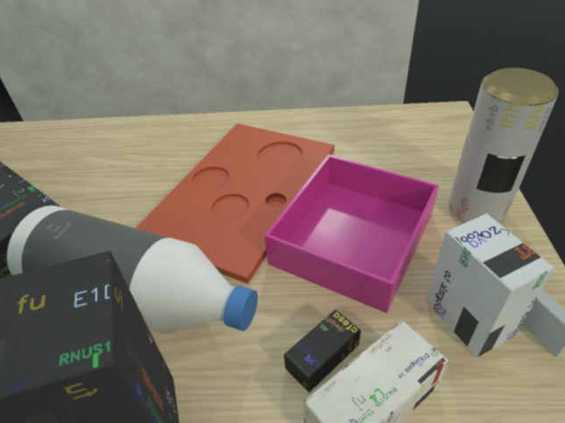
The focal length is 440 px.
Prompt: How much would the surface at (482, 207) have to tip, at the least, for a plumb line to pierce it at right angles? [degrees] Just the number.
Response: 90

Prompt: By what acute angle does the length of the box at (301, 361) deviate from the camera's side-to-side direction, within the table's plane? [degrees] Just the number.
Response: 42

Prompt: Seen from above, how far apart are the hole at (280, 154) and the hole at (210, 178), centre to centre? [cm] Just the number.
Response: 8.3

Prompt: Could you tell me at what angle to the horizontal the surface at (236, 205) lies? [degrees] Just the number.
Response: 0

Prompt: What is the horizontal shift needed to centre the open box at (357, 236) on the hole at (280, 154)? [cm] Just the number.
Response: 14.1

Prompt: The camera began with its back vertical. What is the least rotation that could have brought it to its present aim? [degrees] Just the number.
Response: 44

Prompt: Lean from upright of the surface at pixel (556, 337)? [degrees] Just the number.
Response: 0

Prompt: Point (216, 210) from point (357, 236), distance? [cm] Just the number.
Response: 14.1

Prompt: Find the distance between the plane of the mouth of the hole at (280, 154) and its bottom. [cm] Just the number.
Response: 0.3

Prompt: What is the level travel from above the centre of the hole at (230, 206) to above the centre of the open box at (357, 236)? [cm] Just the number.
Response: 12.4

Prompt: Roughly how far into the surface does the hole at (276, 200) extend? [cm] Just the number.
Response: 0.6

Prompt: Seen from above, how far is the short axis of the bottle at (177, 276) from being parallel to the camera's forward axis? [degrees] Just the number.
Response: 22

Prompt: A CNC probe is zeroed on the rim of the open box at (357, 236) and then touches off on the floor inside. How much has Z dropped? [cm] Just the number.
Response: 3.5

